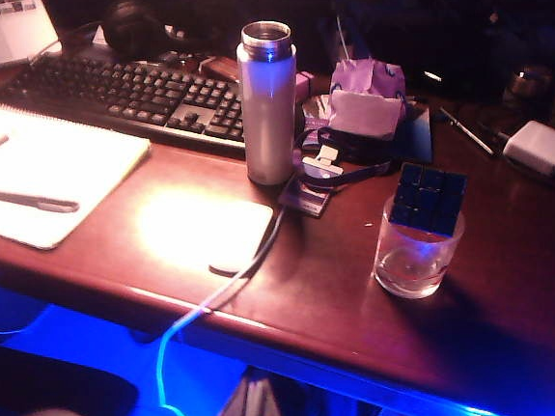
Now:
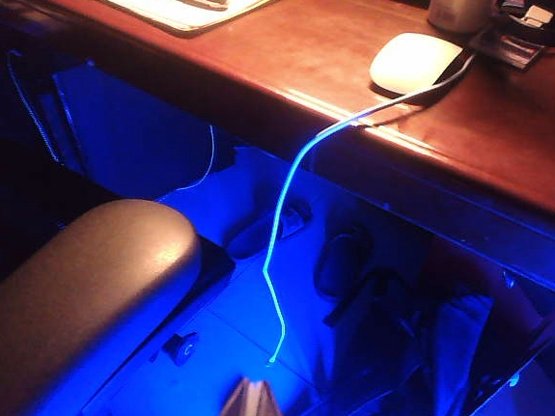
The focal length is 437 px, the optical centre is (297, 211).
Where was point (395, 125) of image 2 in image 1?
[229, 306]
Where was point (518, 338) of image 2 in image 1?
hidden
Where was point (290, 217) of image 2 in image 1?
hidden
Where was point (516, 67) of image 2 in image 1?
[313, 215]
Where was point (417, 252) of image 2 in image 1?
hidden
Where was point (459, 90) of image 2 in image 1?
[274, 251]
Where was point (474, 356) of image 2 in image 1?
hidden
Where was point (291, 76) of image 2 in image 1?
[144, 273]
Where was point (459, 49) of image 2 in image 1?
[270, 213]
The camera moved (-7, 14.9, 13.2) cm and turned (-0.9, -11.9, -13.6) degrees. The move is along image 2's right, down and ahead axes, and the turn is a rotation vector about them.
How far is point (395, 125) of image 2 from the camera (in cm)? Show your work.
In image 1: (229, 306)
Lens distortion: small
Corrected for the turn = (229, 306) rotated by (0.9, 11.9, 13.6) degrees = (300, 290)
Parallax in y = 290 - 125 = 165 px
Pixels from centre = 290 - 211 = 79 px
Depth = (focal length * move down - pixels from centre * move ahead) / parallax = (437 * 14.9 - 79 * 13.2) / 165 = (6511.3 - 1042.8) / 165 = 5468.5 / 165 = 33.1 cm
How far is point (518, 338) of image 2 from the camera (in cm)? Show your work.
In image 1: hidden, so can't triangulate
Depth ≈ 77.5 cm
